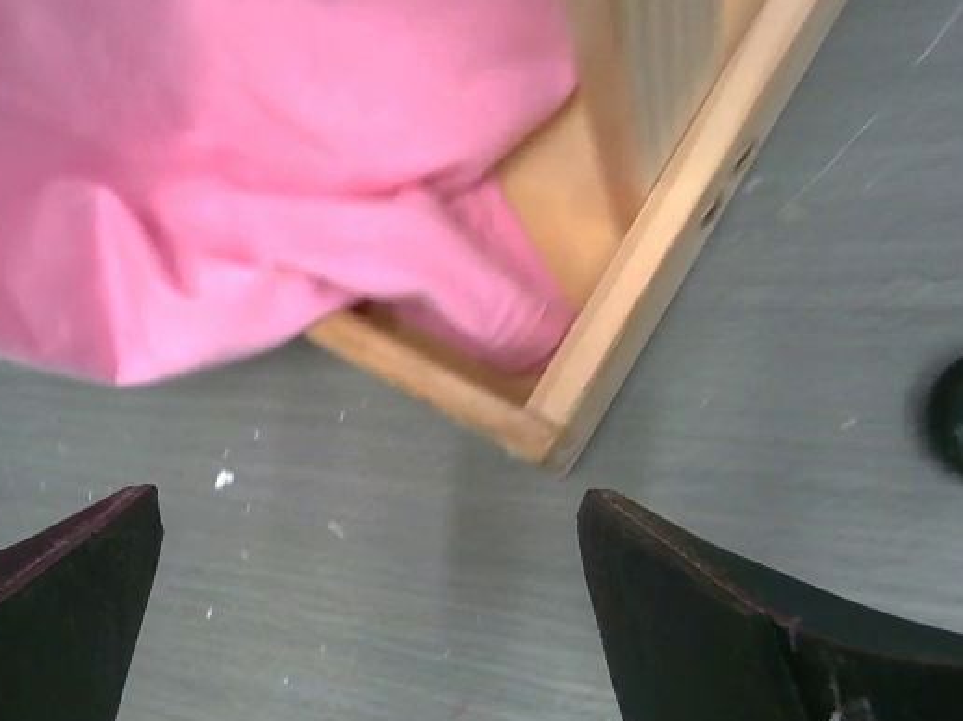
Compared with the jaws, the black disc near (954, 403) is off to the right.
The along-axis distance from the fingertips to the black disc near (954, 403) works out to 70 mm.
